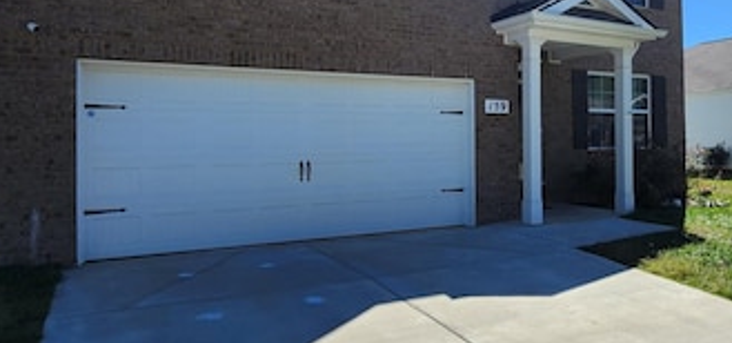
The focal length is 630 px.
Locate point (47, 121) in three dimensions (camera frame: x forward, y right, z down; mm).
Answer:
(7398, -3532, -585)

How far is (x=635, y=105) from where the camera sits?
501 inches

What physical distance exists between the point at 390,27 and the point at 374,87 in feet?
3.01

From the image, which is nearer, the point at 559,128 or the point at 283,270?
the point at 283,270

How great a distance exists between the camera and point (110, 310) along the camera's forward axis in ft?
19.0

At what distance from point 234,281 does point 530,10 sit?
5872 millimetres

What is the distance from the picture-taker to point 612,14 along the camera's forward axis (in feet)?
33.3

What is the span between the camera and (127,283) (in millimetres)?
6697

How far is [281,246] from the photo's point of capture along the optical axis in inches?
333

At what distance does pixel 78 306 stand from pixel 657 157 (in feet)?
33.2

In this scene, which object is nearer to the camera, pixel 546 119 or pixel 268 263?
pixel 268 263

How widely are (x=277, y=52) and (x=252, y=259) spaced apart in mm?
2710

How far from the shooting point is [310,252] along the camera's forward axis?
26.3 feet

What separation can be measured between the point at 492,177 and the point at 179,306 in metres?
5.56

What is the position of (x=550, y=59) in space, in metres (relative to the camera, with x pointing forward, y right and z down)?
(11.69, 3.59, -2.18)

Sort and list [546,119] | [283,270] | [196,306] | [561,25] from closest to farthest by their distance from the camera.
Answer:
[196,306], [283,270], [561,25], [546,119]

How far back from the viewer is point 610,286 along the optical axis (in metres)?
6.13

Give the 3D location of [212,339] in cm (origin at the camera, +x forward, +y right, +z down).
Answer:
(499, -114, 126)

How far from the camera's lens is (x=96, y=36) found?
24.7 feet

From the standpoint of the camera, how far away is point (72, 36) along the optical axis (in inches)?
293

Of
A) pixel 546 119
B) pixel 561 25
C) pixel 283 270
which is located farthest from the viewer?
pixel 546 119

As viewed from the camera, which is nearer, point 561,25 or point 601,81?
point 561,25

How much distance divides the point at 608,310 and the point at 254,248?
461cm
